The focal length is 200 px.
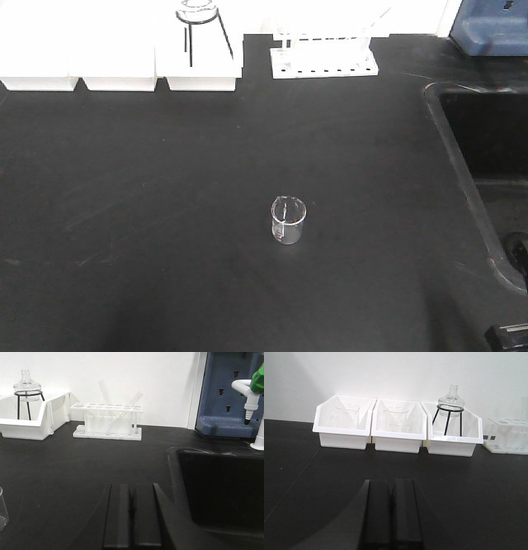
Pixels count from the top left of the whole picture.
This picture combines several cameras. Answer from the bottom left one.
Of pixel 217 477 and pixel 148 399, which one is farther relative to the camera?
pixel 148 399

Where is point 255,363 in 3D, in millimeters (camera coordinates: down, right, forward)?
(-245, 371, 623)

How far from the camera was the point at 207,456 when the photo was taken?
22.86 inches

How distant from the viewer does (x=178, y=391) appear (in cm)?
72.2

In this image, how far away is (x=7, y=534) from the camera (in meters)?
0.308

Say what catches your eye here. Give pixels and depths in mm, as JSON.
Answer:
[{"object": "white test-tube rack", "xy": [107, 420], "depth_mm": 647}, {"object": "sink", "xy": [218, 487], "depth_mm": 610}]

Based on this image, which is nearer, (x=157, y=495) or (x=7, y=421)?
(x=157, y=495)

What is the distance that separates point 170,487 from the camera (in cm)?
42.7

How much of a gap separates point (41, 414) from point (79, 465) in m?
0.210

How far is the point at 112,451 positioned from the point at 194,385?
37.3cm

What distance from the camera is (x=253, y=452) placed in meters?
0.592

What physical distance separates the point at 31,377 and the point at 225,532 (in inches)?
33.40

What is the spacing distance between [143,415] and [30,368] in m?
0.440

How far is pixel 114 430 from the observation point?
0.658 metres

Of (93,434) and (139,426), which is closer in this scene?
(93,434)

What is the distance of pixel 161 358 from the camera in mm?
682

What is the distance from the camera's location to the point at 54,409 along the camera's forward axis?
26.18 inches

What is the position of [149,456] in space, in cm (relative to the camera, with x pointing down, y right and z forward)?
(3.4, 4.7, 54.3)
